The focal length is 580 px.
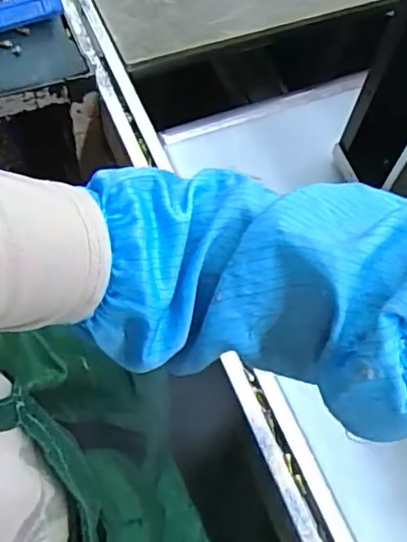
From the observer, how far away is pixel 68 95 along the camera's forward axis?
0.662 m

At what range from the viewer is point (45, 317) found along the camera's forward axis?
0.948 ft

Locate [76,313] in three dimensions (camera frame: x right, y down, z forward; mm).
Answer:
(-63, 21, 294)

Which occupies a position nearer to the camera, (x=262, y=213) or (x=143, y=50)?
(x=262, y=213)

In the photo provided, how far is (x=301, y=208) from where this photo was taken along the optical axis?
0.970ft

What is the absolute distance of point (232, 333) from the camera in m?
0.303

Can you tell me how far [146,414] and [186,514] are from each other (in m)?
0.111

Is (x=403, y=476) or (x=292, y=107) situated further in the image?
(x=292, y=107)

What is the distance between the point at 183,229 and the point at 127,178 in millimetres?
42

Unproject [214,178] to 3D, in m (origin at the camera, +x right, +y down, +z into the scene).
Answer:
(0.006, -0.052, 0.327)

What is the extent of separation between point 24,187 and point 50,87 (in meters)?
0.403

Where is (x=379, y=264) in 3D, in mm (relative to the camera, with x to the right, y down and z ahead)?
(82, -3, 276)

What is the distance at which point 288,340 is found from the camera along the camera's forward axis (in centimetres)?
30.3

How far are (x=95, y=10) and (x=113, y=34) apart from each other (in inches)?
2.00

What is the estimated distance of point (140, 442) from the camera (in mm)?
640

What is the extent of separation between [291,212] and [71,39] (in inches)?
19.76

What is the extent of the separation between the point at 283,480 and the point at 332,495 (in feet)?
0.151

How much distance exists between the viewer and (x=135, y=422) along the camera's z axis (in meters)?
0.637

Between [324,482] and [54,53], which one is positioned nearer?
[324,482]

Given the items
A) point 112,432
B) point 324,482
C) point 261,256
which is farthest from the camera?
point 112,432

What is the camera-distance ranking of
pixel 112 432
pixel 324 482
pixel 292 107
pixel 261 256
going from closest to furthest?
1. pixel 261 256
2. pixel 324 482
3. pixel 112 432
4. pixel 292 107

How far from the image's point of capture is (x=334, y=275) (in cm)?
26.1

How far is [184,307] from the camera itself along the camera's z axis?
310 millimetres
